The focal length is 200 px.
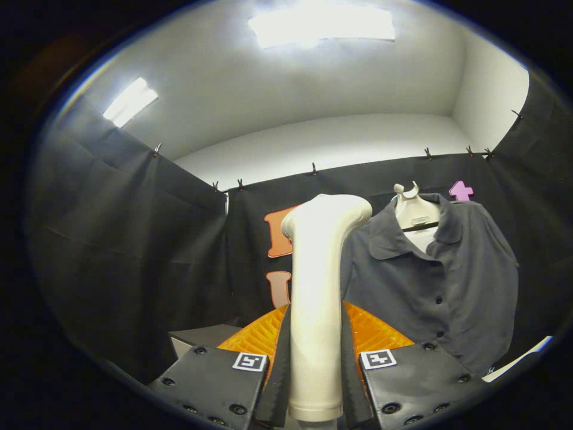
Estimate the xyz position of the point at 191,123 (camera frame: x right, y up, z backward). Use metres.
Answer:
(-1.298, 1.361, -2.087)

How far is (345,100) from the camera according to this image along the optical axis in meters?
1.881

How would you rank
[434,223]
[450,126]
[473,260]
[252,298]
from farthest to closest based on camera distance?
[450,126]
[252,298]
[434,223]
[473,260]

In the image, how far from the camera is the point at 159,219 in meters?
0.891

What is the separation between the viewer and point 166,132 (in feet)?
6.898

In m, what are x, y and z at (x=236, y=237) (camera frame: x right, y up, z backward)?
(-0.351, -0.177, -1.312)

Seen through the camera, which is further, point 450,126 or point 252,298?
point 450,126

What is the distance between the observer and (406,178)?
1.064 meters

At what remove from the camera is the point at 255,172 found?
2115 mm

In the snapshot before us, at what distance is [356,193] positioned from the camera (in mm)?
1150

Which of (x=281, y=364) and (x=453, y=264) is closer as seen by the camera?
(x=281, y=364)

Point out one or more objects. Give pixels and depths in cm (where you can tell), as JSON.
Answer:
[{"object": "garment steamer", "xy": [317, 298], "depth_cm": 10.4}, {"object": "shirt", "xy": [442, 280], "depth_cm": 29.0}, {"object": "pale hanger", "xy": [415, 208]}]

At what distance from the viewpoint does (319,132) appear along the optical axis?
7.021 ft

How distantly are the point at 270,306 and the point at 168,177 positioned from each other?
3.550ft

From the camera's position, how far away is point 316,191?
1.270 metres

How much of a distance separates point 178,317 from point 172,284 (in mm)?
198

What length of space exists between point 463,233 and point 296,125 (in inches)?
97.29

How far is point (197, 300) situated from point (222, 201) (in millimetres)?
832
